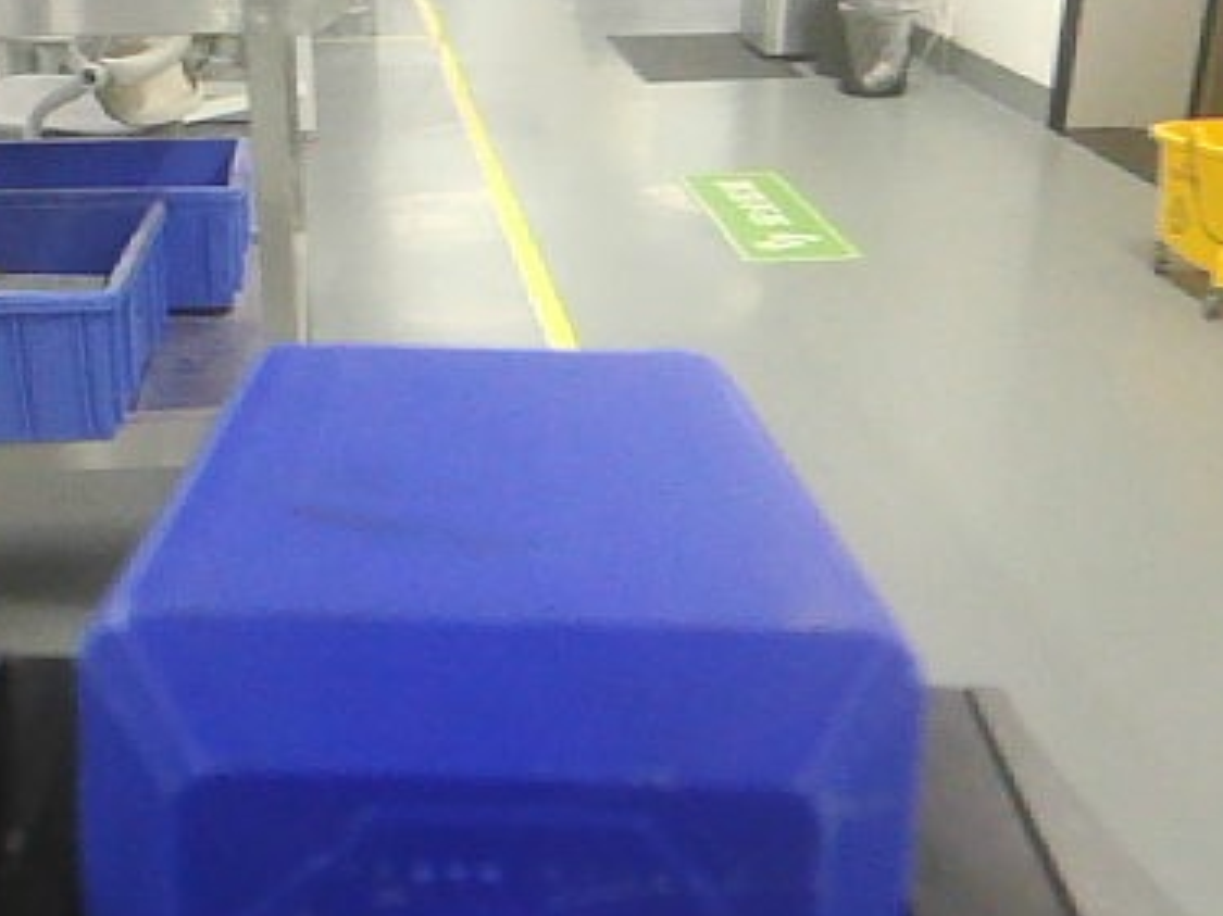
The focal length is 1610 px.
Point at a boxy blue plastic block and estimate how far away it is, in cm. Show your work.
Pixel: (500, 709)
Opposite edges: (83, 818), (911, 818)
Size in pixels = 911 - 83 = 828 px
Real size ≈ 4.2 cm
Depth = focal length · real size / size in pixels = 1610 · 4.2 / 828 = 8.2 cm
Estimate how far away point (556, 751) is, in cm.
7.5
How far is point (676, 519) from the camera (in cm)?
8.9
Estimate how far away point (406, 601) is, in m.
0.081
